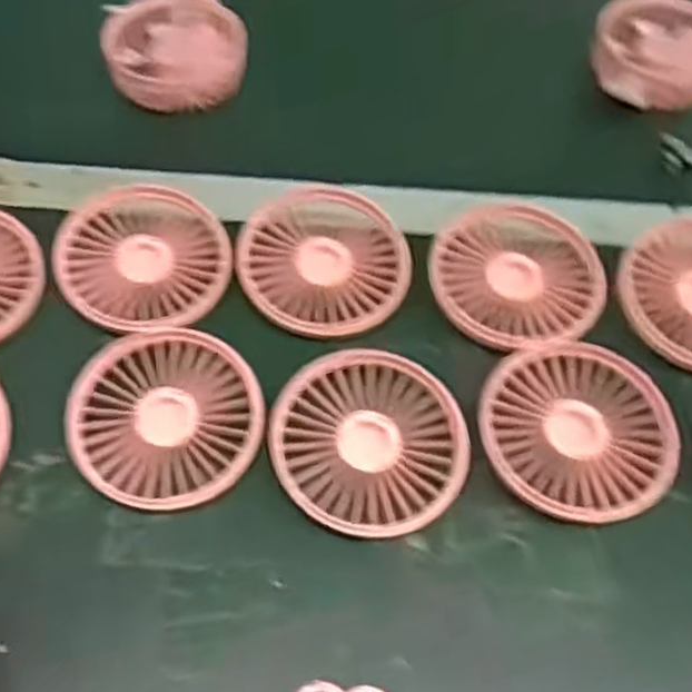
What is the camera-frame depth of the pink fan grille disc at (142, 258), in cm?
44.3
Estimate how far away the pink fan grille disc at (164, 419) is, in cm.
39.3
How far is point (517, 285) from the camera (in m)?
0.436
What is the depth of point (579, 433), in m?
0.392
